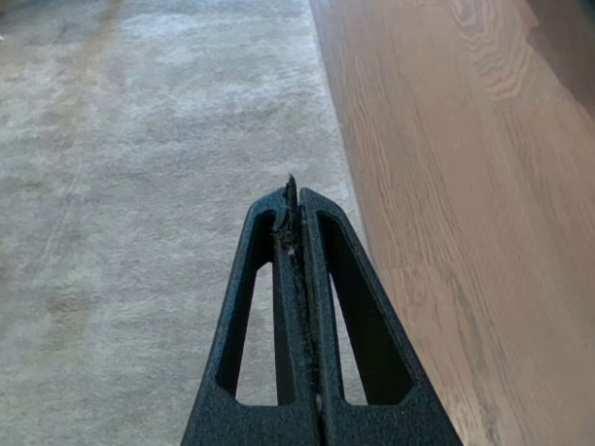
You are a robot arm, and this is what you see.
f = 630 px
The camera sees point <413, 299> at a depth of 0.876 m.
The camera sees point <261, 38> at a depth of 1.242 m.
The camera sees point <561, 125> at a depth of 1.087 m.
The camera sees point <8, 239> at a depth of 0.935 m.
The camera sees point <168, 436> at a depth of 0.747 m.
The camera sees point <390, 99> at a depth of 1.131 m.
